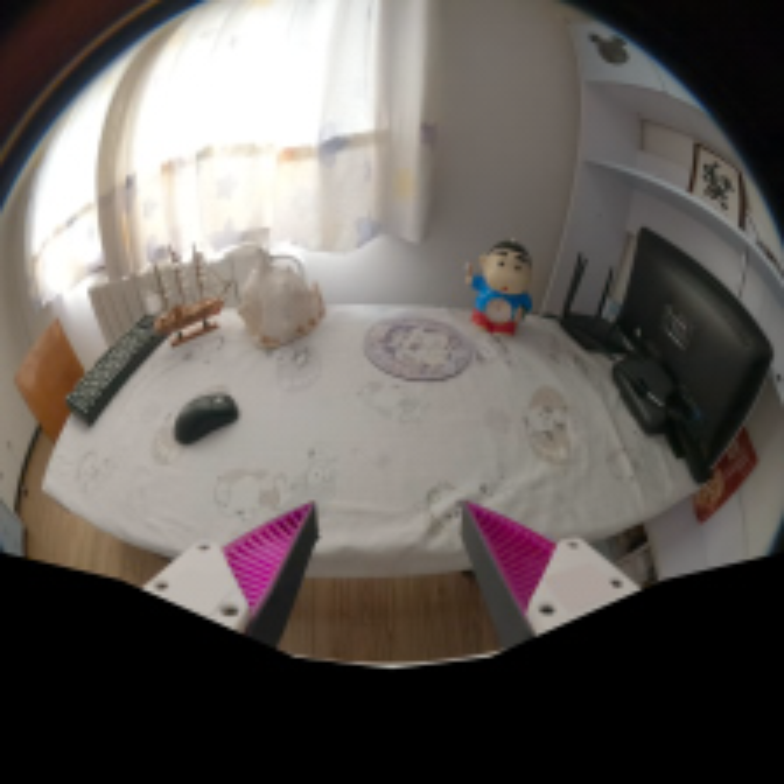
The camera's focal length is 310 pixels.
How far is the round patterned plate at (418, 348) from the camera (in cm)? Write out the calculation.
Actual size ≈ 24.1 cm
Edges: (365, 350), (477, 350)
Apparent size = 477 − 365 = 112 px
Depth = focal length × actual size ÷ apparent size = 310 × 24.1 ÷ 112 = 66.7 cm
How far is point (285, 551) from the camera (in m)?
0.097
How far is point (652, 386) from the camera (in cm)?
50.0
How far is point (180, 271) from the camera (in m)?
0.497
